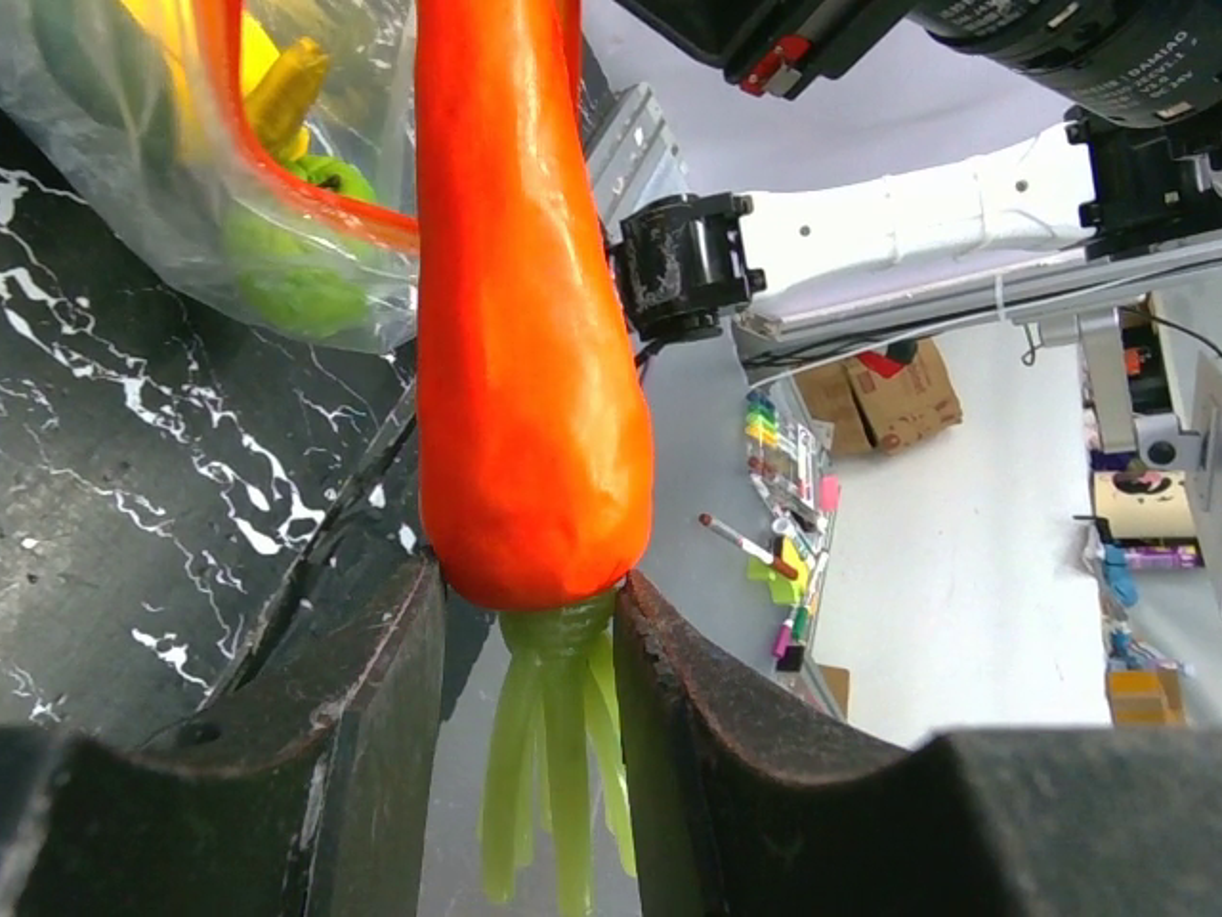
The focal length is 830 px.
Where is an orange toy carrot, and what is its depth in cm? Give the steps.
Position in the image: (531, 409)
Endpoints: (419, 306), (617, 302)
Size in pixels = √((617 − 419)² + (306 − 302)²) = 198 px
Physical size ≈ 3.2 cm
Depth = focal length × physical size ÷ size in pixels = 830 × 3.2 ÷ 198 = 13.4 cm
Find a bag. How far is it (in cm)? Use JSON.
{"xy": [273, 214], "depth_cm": 25.8}
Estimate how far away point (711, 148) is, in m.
0.78
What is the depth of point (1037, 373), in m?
2.94
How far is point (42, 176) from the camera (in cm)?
32.2
